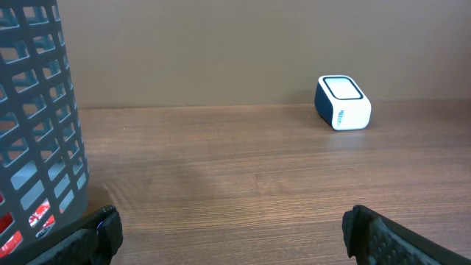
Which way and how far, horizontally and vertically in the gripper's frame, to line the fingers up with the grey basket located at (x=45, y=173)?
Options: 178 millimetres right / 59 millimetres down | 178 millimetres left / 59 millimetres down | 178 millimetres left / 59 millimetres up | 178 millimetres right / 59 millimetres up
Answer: 178 millimetres left / 59 millimetres down
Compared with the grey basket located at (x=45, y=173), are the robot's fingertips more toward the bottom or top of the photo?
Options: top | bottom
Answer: bottom
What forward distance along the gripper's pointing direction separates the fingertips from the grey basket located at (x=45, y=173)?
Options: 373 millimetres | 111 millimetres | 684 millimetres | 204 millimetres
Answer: 111 millimetres
